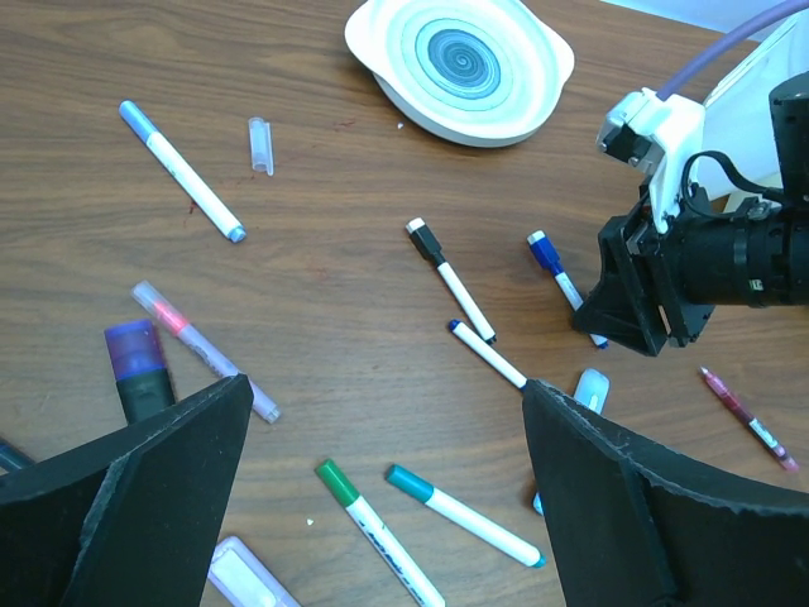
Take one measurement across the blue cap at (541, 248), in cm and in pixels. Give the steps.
Physical size ≈ 3.8 cm
Endpoints: (533, 234), (557, 273)
Apparent size = √((557 − 533)² + (273 − 234)²) = 46 px
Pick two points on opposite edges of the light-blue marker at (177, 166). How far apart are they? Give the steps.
Physical size ≈ 12.7 cm
Endpoints: (121, 102), (241, 239)
Apparent size = √((241 − 121)² + (239 − 102)²) = 182 px
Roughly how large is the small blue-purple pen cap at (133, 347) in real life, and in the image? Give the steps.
Physical size ≈ 3.2 cm
Endpoints: (127, 322), (141, 373)
Apparent size = √((141 − 127)² + (373 − 322)²) = 53 px
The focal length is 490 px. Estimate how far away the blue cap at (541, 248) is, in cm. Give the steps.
Distance = focal length × physical size ÷ apparent size = 490 × 3.8 ÷ 46 = 40.5 cm
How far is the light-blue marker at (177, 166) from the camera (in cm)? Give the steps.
Distance = focal length × physical size ÷ apparent size = 490 × 12.7 ÷ 182 = 34.2 cm
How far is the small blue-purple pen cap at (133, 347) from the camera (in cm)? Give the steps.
Distance = focal length × physical size ÷ apparent size = 490 × 3.2 ÷ 53 = 29.6 cm
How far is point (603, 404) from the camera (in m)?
0.38
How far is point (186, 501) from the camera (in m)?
0.10
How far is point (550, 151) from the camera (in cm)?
45.8
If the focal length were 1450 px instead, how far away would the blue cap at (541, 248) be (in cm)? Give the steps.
Distance = focal length × physical size ÷ apparent size = 1450 × 3.8 ÷ 46 = 119.8 cm
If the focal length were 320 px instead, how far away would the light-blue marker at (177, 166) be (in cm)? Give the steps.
Distance = focal length × physical size ÷ apparent size = 320 × 12.7 ÷ 182 = 22.3 cm
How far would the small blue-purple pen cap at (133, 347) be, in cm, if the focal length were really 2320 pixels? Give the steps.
Distance = focal length × physical size ÷ apparent size = 2320 × 3.2 ÷ 53 = 140.1 cm
